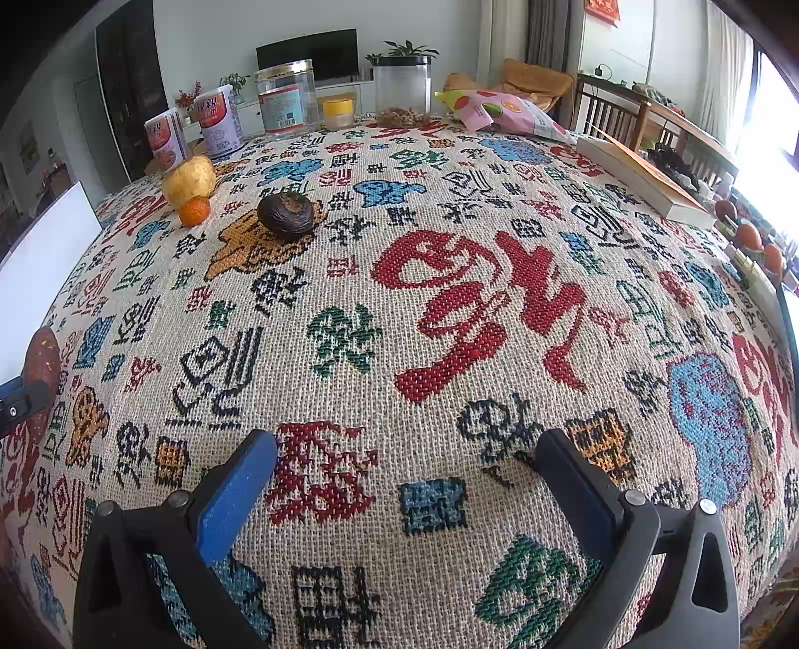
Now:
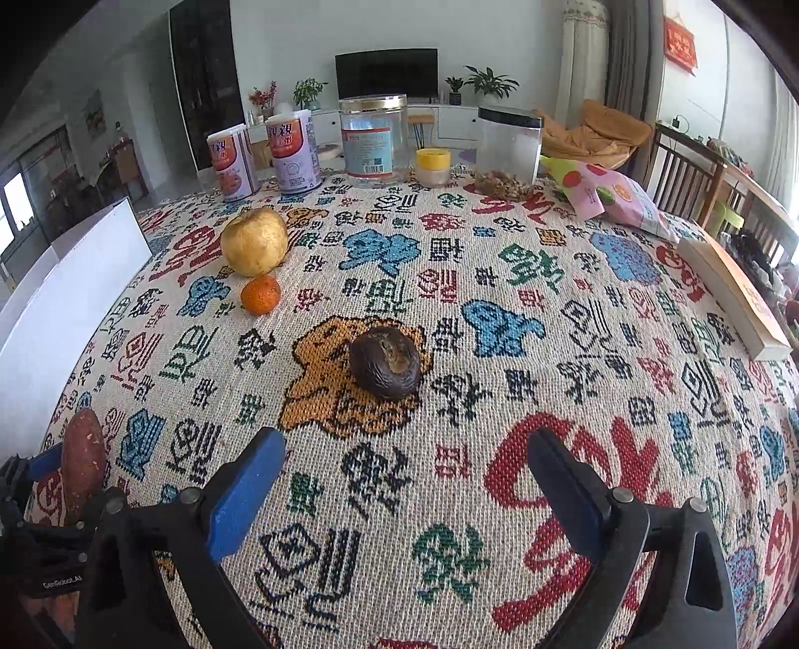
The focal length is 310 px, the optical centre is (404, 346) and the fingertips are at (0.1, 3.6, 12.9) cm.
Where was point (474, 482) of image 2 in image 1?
[361, 275]
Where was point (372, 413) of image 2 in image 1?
[277, 251]
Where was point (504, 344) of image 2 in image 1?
[388, 199]
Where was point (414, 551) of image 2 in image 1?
[308, 331]
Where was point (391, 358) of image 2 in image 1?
[288, 204]
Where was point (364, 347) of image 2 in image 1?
[266, 200]
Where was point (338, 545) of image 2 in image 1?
[244, 343]
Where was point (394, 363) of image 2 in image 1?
[290, 207]
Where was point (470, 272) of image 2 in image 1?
[363, 168]
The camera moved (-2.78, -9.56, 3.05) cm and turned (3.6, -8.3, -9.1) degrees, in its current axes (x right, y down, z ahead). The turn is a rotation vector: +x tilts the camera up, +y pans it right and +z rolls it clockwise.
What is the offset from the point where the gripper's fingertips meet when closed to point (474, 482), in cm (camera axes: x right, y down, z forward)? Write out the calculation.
Same point in image 1: (361, 275)
Lens distortion: small
Without the rotation = (361, 275) rotated by (-3.6, 8.3, 9.1) degrees = (416, 293)
Disparity in y = 293 - 482 = -189 px
Pixels from centre = 293 - 346 = -53 px
Depth = (focal length * move down - pixels from centre * move ahead) / disparity = (310 * (-9.56) - (-53) * 3.05) / (-189) = (-2963.6 - (-161.65)) / (-189) = -2801.95 / (-189) = 14.8 cm
Right of the camera ≈ 3.6 cm
Down from the camera ≈ 7.0 cm
From the fingertips = (right, down, depth) - fingertips = (3.6, 7.0, 14.8) - (0.1, 3.6, 12.9) = (3.5, 3.4, 1.9) cm
Would the fingertips close on that exact spot? no
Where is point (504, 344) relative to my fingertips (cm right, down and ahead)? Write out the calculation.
Same point in image 1: (388, 199)
Lens distortion: too large to triangulate
Depth by eye ≈ 19.3 cm
Right of the camera ≈ 6.4 cm
Down from the camera ≈ -0.1 cm
From the fingertips = (right, down, depth) - fingertips = (6.4, -0.1, 19.3) - (0.1, 3.6, 12.9) = (6.3, -3.7, 6.4) cm
Would the fingertips close on that exact spot? no
